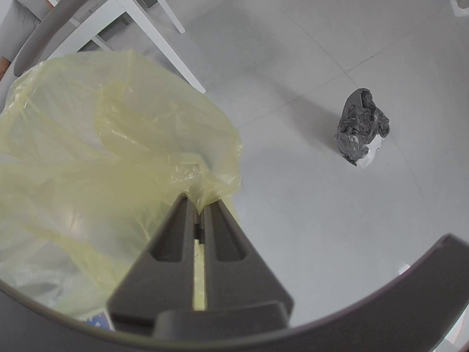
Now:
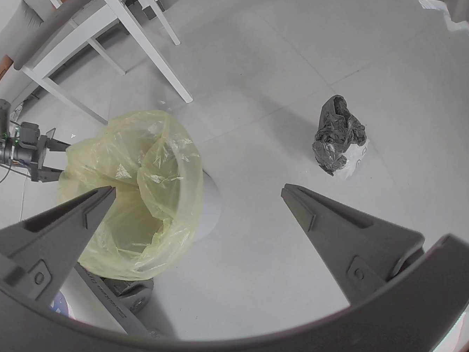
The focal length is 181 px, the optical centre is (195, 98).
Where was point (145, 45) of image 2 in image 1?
[153, 36]
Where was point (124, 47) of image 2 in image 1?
[125, 37]
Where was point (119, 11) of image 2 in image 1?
[127, 4]
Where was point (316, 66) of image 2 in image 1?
[330, 53]
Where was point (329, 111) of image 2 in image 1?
[355, 104]
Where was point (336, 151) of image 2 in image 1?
[360, 142]
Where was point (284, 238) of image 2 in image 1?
[309, 227]
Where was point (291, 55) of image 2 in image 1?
[305, 41]
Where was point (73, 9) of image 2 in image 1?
[75, 5]
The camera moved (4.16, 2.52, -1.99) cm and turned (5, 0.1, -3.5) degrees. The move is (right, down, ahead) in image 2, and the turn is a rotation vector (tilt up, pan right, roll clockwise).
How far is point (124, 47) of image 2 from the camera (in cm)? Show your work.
Same point in image 1: (125, 37)
Lens distortion: too large to triangulate
Depth ≈ 115.2 cm
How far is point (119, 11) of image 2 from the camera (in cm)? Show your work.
Same point in image 1: (127, 4)
Lens distortion: too large to triangulate
Depth ≈ 35.8 cm
